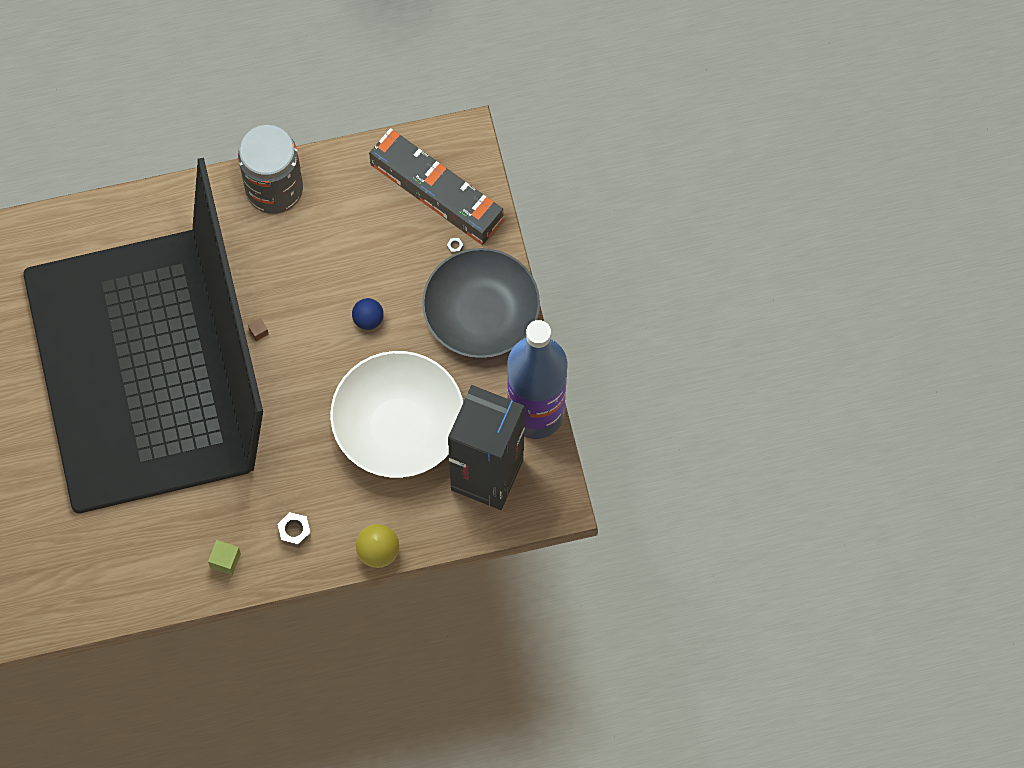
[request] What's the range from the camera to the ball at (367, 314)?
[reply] About 11.9 ft
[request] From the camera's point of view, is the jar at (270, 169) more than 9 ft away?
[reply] Yes
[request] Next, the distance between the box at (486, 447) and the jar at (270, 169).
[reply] About 1.7 ft
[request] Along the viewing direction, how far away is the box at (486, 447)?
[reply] About 11.0 ft
